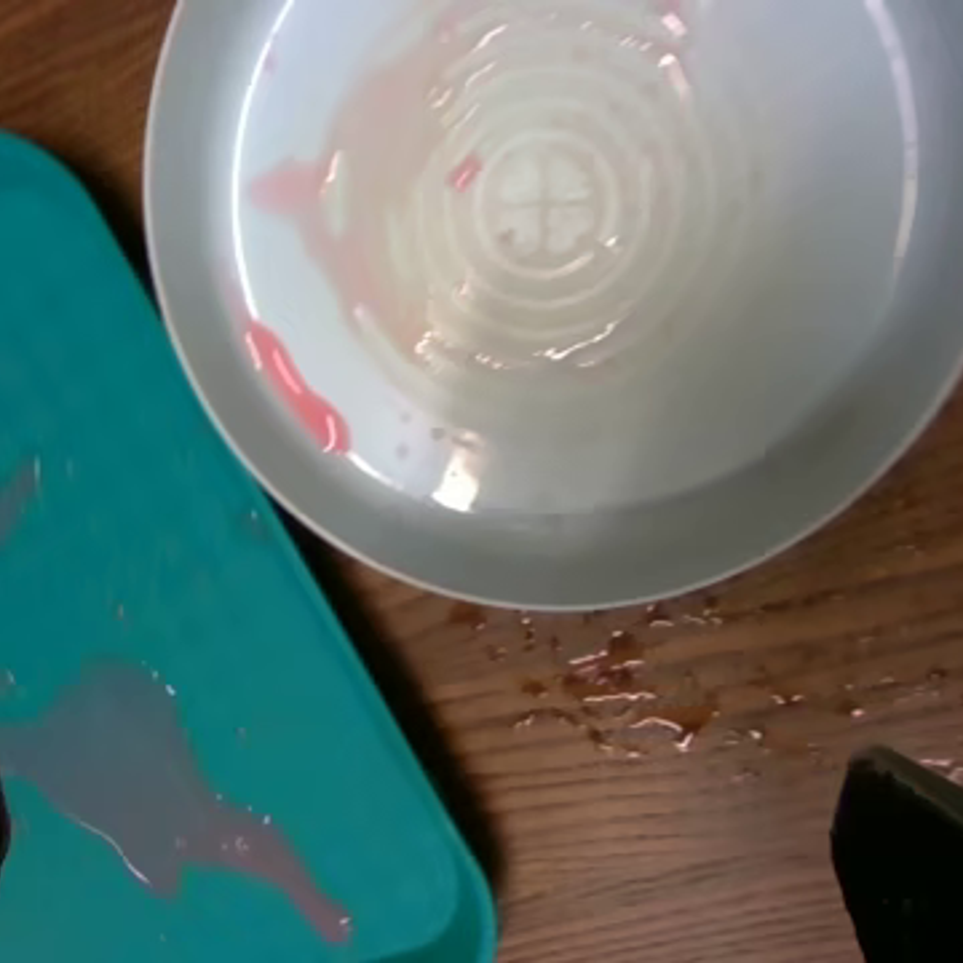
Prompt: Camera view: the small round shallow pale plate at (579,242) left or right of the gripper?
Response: right

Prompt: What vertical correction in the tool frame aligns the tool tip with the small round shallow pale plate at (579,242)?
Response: up by 0.037 m

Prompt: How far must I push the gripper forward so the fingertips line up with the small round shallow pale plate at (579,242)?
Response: 0.137 m

